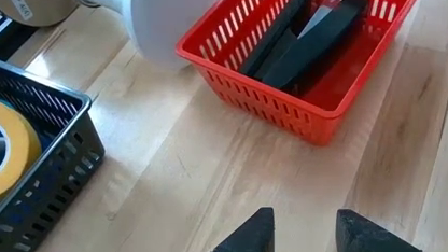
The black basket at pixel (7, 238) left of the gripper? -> Yes.
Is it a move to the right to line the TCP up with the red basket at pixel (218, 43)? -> No.
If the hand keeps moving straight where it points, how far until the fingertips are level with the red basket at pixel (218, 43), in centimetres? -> 16.6 cm or so.
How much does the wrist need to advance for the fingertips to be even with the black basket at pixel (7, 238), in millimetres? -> About 73 mm, forward only.
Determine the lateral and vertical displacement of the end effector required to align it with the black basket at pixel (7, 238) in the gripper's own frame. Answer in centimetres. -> It's 16.1 cm to the left and 4.8 cm down.
